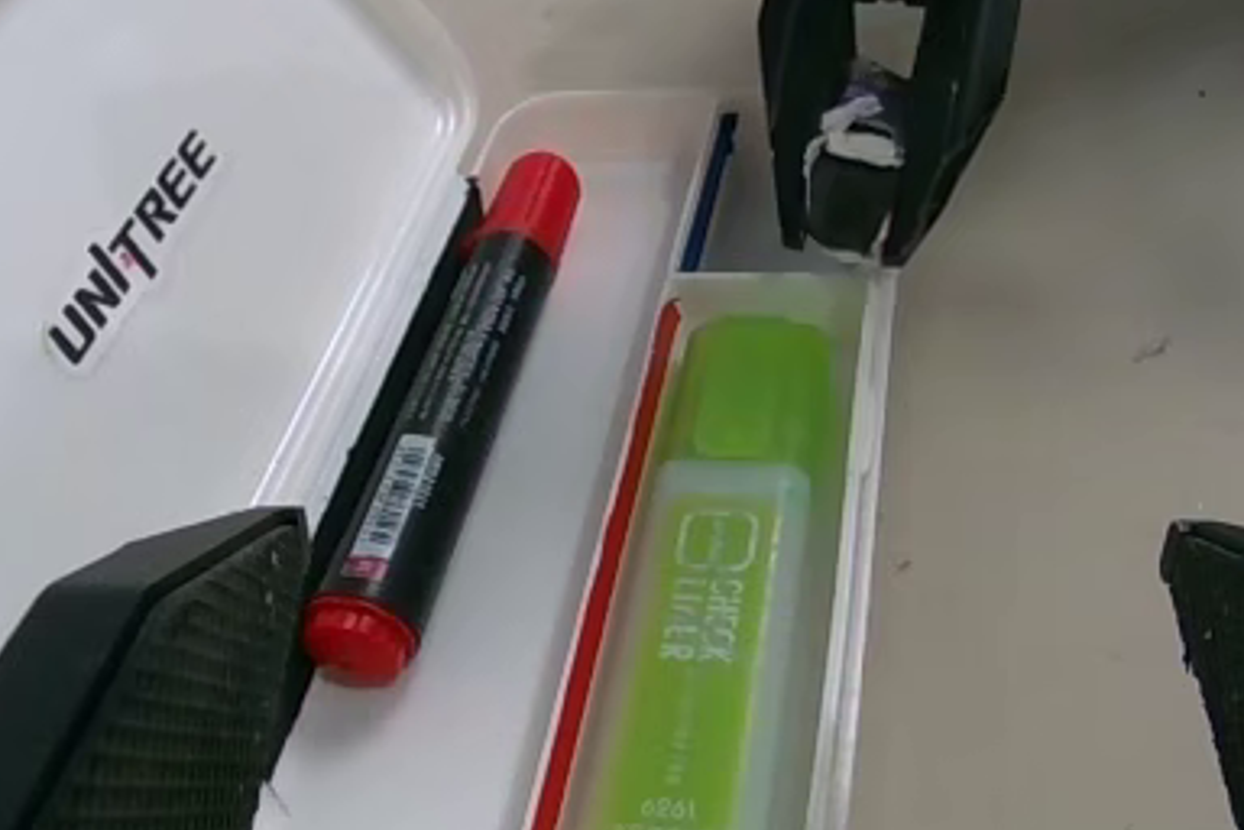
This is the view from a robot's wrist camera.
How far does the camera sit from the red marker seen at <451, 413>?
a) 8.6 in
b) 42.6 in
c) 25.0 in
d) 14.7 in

a

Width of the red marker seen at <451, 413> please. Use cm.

1.6 cm.

